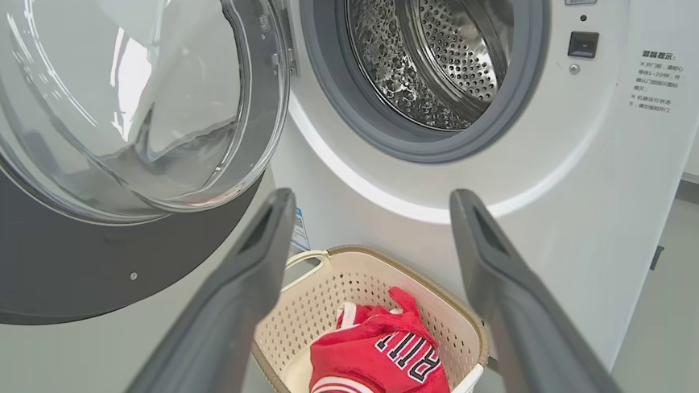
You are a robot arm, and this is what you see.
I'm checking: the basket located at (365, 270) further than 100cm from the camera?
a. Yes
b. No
b

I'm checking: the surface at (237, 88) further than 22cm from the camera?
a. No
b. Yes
b

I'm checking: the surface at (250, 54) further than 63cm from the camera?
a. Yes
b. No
b

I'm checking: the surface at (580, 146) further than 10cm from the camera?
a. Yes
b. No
a

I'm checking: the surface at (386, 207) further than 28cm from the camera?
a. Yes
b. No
a

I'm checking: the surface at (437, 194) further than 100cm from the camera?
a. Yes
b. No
b

